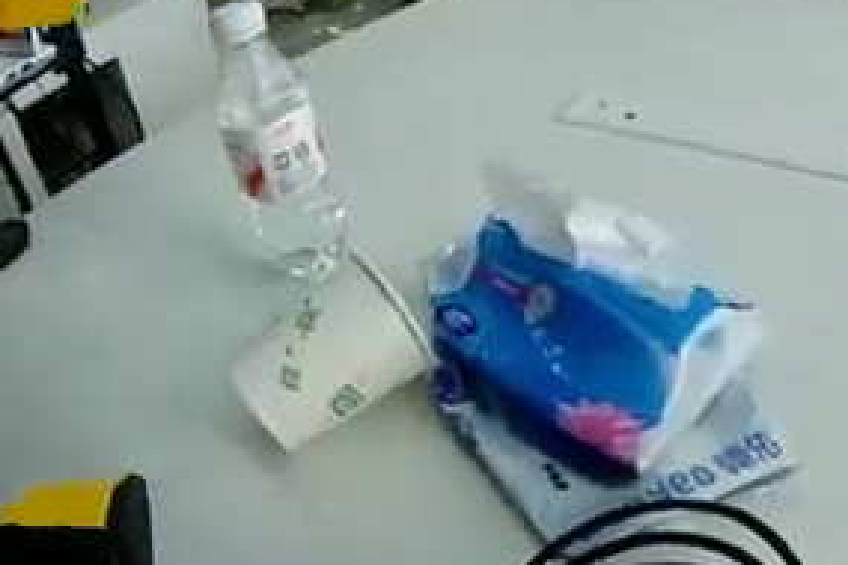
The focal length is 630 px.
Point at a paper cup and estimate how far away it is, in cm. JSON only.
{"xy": [349, 343], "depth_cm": 26.7}
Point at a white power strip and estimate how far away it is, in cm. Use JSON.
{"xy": [846, 162], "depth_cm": 43.9}
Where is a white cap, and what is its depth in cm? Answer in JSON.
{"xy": [236, 22], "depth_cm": 32.7}
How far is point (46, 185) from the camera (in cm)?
161.7
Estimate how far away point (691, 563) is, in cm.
21.2
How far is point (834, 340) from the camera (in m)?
0.298
